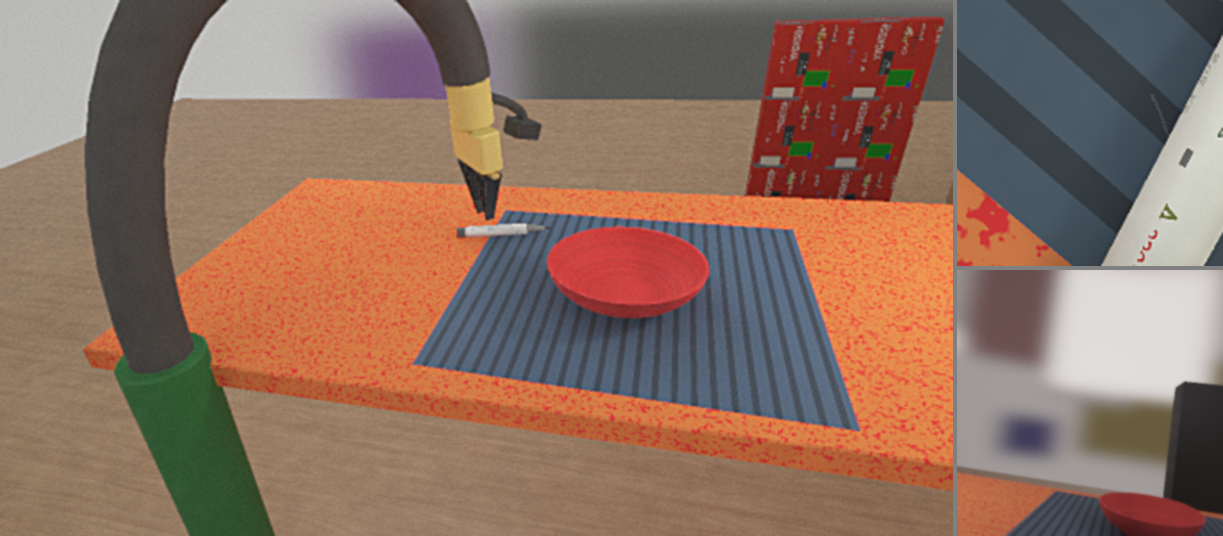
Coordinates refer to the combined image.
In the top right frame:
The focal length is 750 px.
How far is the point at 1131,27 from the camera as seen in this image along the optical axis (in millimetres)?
127

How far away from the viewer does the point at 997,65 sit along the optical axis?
4.97 inches

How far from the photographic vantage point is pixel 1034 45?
4.96 inches

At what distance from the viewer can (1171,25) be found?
12.7 centimetres
